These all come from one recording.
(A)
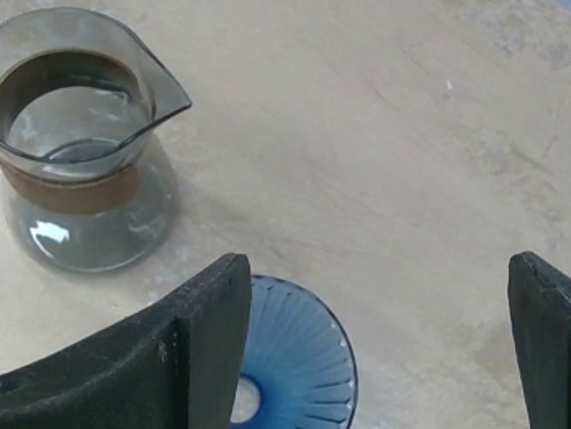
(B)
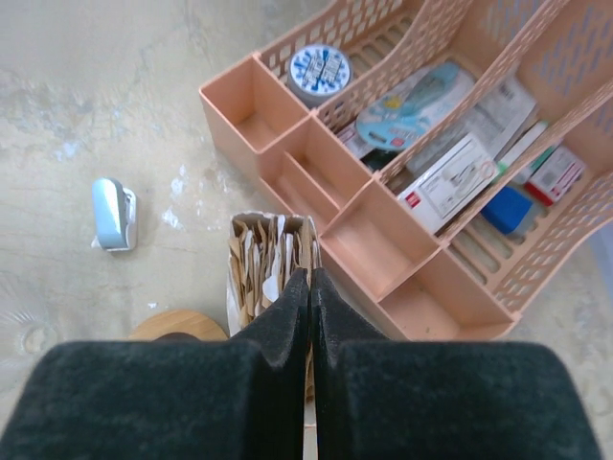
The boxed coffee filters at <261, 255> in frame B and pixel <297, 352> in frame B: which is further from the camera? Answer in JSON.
{"value": "boxed coffee filters at <261, 255> in frame B"}

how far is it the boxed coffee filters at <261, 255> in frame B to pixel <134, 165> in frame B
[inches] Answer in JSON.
{"value_in": 9.2}

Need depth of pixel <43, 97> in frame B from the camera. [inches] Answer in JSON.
{"value_in": 16.1}

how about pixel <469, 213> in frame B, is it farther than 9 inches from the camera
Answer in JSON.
{"value": true}

